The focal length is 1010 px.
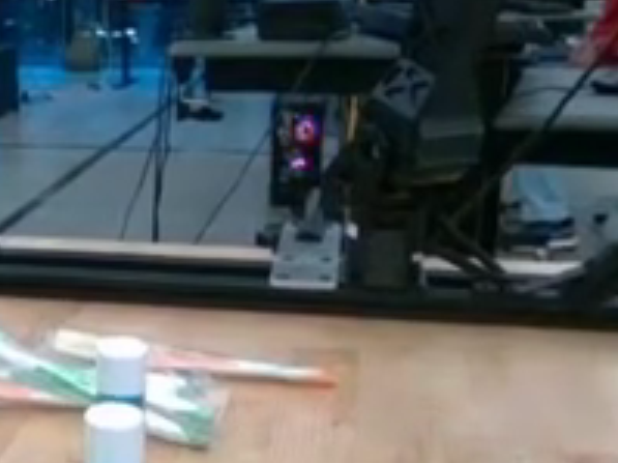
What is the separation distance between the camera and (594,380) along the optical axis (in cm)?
68.9

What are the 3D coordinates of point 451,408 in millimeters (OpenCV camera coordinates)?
(85, 109, 630)

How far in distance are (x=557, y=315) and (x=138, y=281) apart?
0.318 metres

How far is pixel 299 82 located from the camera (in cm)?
142.1

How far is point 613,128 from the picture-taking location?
136.6 centimetres

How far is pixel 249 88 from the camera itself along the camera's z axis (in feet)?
4.768

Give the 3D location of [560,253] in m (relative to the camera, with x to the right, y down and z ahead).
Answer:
(0.218, 0.023, 0.954)

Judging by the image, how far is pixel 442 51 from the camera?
2.352ft

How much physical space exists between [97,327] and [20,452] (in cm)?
20.9

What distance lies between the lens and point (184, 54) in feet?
4.774

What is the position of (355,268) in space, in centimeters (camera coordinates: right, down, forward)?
(3.3, 3.1, 80.8)

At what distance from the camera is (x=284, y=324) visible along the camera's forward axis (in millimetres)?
760

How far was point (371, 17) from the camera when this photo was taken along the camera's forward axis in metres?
1.416

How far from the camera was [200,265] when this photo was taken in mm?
848
